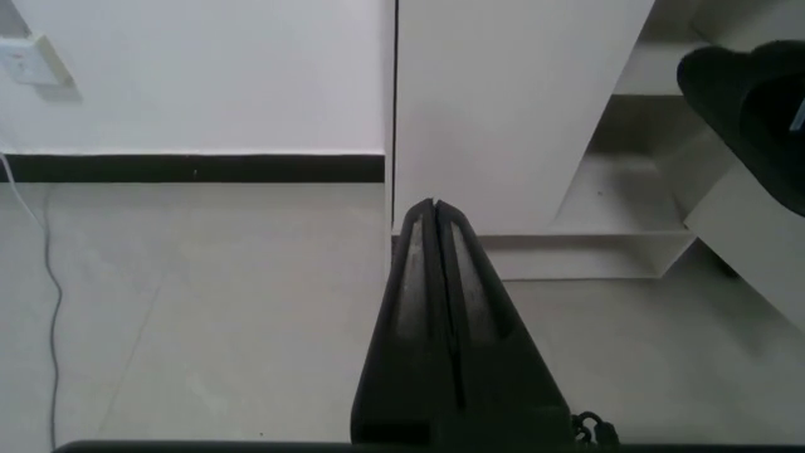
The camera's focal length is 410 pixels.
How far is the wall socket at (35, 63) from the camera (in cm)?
61.5
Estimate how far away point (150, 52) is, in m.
0.610
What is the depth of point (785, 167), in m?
0.293
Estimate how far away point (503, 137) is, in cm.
46.0
